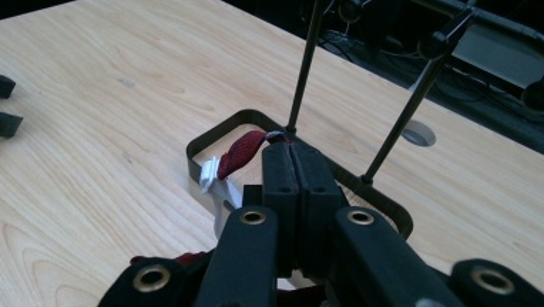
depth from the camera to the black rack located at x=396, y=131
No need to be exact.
23 centimetres
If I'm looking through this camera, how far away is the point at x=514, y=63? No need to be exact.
134 centimetres
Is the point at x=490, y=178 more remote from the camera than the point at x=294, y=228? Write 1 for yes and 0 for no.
1
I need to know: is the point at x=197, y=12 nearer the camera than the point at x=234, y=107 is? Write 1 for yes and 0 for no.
0
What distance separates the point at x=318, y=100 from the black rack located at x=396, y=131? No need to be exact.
19 centimetres
